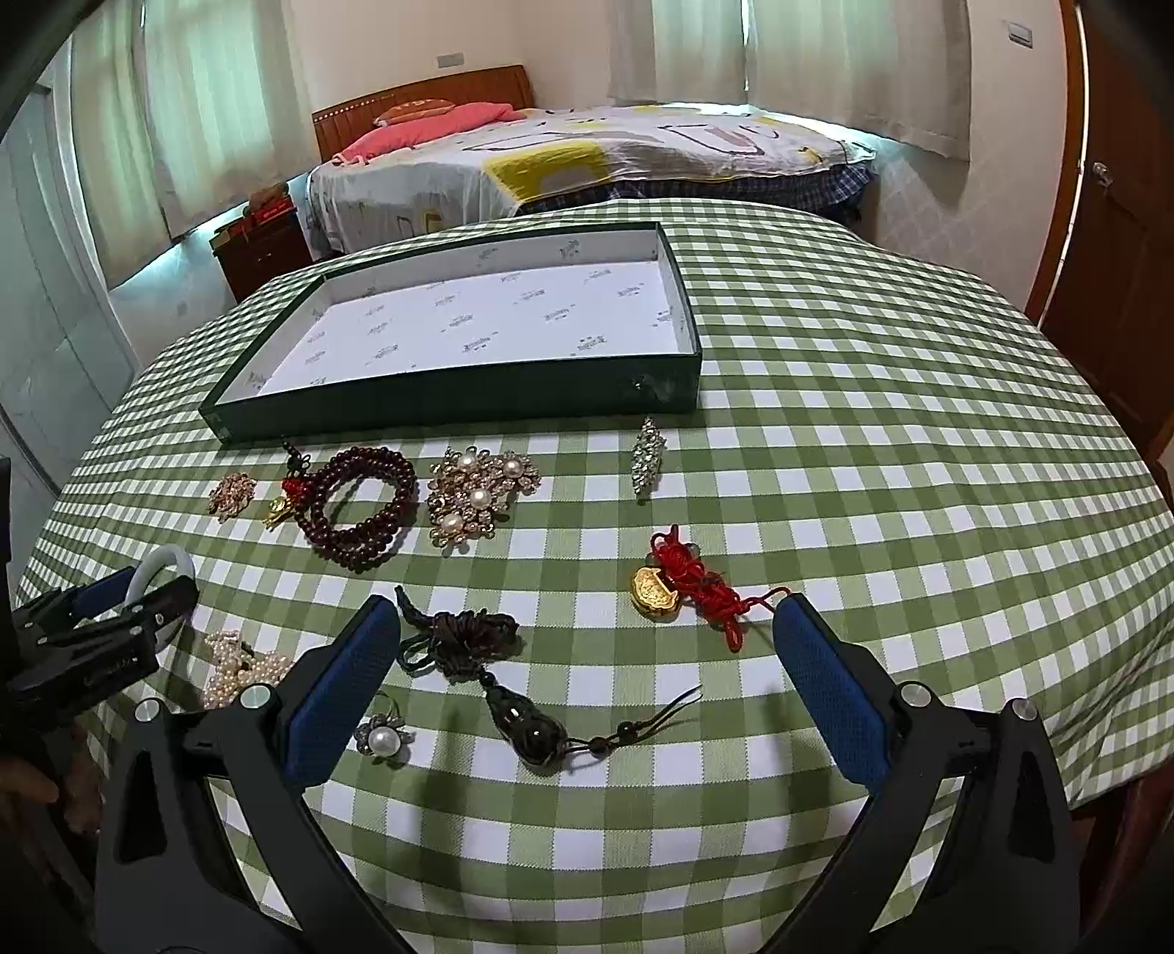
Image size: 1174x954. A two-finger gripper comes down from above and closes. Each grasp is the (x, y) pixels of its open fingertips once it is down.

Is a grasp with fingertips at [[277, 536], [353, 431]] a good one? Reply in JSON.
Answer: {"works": false, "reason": "slips"}

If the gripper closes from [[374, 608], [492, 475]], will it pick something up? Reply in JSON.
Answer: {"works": false, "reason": "misses"}

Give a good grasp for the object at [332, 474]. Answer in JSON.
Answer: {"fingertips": [[309, 563], [384, 445]]}

